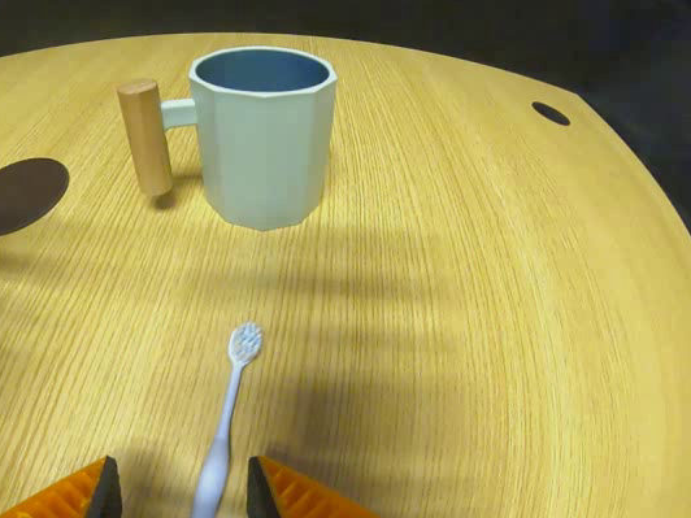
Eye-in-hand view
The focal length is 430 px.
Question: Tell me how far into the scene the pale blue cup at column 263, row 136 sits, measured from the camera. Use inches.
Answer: 7.8 inches

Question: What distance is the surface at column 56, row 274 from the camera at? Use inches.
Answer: 7.6 inches

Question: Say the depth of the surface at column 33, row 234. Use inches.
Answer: 8.1 inches

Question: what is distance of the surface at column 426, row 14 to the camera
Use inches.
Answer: 17.8 inches

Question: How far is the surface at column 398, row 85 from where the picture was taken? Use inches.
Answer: 16.7 inches

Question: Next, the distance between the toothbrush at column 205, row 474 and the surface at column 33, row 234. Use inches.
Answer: 7.8 inches

